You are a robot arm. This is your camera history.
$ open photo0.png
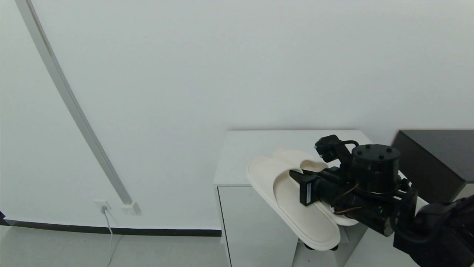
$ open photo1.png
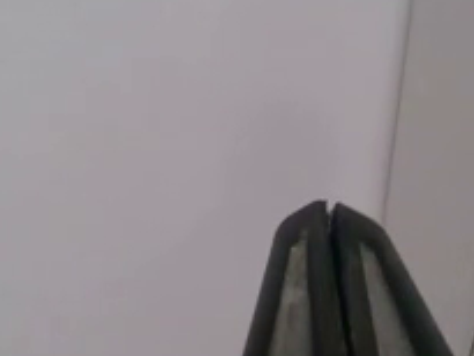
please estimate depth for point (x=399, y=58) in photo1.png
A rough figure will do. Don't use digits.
Seventy-seven centimetres
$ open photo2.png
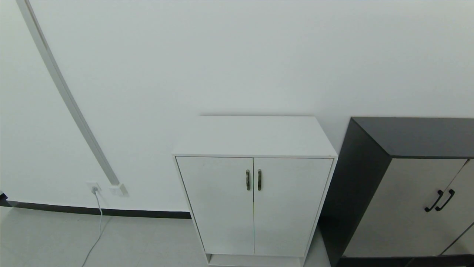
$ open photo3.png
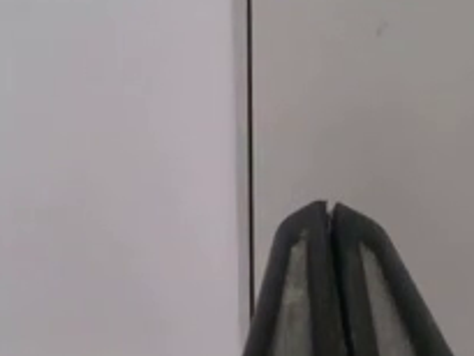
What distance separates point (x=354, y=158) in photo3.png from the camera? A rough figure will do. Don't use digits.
Sixty-two centimetres
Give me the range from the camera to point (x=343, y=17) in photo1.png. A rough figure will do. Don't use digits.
Seventy-five centimetres
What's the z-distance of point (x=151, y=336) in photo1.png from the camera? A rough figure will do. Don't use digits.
One hundred centimetres
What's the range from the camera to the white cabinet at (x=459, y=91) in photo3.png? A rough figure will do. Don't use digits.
Fifty-nine centimetres
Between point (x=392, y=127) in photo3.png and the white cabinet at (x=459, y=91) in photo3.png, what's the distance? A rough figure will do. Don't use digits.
Six centimetres
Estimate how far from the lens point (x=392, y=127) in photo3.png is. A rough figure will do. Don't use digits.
Sixty centimetres
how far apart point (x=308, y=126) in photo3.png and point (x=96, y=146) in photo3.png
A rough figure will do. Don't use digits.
Forty-five centimetres
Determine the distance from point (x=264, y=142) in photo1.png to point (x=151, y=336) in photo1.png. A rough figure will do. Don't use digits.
Thirty-four centimetres
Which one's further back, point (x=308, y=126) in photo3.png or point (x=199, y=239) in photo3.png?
Point (x=199, y=239) in photo3.png
